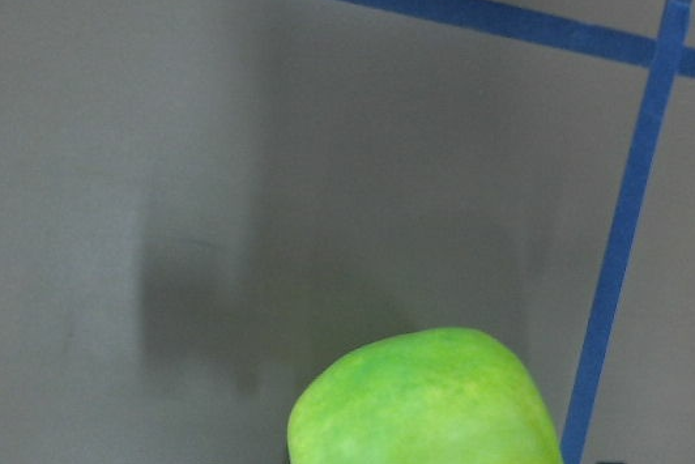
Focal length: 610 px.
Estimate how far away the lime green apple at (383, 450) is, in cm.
15.9
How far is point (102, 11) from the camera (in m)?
0.174
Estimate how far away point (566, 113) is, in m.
0.205
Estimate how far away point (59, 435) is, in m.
0.195
